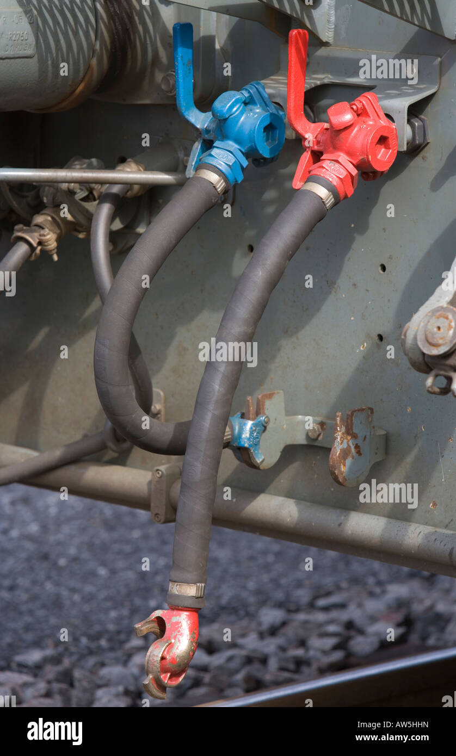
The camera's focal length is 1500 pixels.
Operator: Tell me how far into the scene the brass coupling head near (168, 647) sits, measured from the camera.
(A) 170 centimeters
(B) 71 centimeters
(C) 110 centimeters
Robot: (A) 170 centimeters
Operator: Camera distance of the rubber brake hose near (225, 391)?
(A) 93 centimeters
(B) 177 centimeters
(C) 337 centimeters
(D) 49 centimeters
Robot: (B) 177 centimeters
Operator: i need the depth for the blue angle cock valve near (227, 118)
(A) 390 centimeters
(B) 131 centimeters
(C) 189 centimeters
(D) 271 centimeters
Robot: (C) 189 centimeters
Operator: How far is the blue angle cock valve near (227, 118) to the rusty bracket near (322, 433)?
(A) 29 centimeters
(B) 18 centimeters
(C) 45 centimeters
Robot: (C) 45 centimeters
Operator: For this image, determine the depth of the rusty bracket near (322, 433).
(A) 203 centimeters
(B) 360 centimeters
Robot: (A) 203 centimeters
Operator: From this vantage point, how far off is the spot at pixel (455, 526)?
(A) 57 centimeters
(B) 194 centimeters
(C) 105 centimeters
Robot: (B) 194 centimeters
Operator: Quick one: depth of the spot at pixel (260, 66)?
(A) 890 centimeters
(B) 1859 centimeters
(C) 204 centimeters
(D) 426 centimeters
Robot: (C) 204 centimeters
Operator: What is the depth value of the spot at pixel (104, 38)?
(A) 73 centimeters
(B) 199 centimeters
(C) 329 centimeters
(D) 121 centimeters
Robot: (B) 199 centimeters
